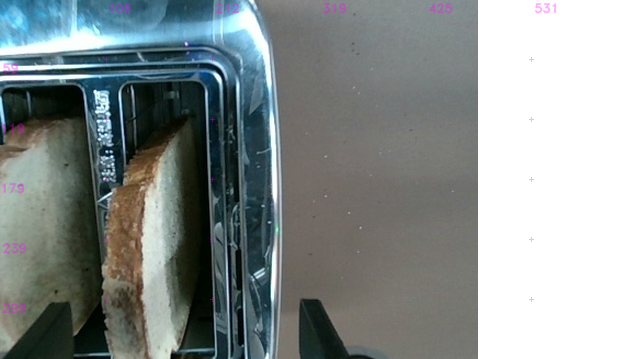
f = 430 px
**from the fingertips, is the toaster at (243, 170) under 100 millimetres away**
Yep.

